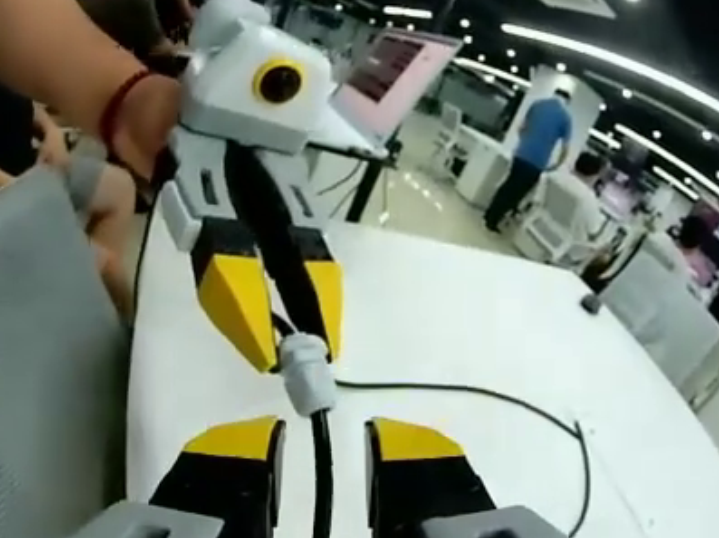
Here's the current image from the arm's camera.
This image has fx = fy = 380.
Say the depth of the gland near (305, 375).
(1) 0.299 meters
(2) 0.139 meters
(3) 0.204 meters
(2)
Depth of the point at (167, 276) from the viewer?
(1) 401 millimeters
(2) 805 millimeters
(1)
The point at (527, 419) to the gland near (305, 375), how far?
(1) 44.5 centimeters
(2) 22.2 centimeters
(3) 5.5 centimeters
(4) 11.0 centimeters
(1)
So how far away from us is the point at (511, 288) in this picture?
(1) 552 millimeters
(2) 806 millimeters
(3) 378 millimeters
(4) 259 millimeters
(2)
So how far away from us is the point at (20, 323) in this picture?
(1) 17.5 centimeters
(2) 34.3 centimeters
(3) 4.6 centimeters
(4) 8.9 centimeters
(1)
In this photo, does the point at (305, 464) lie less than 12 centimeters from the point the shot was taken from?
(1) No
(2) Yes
(1)
